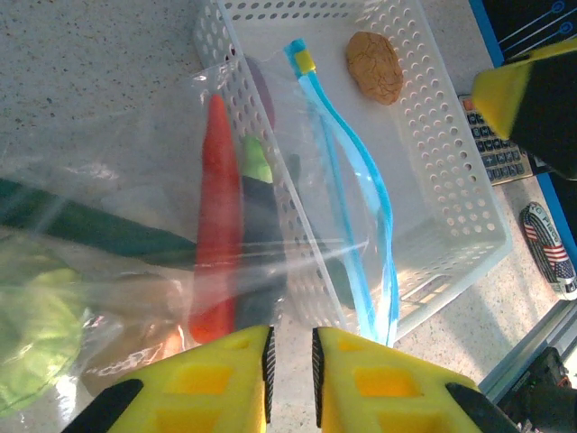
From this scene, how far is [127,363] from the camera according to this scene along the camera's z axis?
251 mm

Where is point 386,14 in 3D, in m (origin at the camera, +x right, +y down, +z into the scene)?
(0.119, -0.244, 0.421)

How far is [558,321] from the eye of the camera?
1.830ft

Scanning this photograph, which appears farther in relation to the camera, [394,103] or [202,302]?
[394,103]

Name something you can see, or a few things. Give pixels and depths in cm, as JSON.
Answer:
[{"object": "white basket", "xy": [452, 188], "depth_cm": 42.4}, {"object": "round light-green cabbage", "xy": [32, 333], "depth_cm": 19.3}, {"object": "zip-top bag", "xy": [135, 153], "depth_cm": 29.3}, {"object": "dark-green cucumber", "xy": [81, 225], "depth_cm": 26.2}]

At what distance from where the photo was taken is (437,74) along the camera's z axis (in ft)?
1.302

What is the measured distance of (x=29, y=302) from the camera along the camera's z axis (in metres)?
0.203

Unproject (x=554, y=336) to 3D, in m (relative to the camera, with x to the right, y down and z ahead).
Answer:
(0.416, 0.189, 0.543)

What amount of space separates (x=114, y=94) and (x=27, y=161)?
0.086 metres

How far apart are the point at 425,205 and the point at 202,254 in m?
0.298

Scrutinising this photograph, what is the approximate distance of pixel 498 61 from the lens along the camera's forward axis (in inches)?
25.00

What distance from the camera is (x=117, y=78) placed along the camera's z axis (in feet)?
0.976

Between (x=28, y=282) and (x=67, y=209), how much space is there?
0.067 m

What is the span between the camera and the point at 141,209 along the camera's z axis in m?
0.287

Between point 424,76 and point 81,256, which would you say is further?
point 424,76

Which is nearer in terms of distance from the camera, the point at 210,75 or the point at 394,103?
the point at 210,75

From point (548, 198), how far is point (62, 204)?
756 millimetres

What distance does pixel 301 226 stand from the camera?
264 millimetres
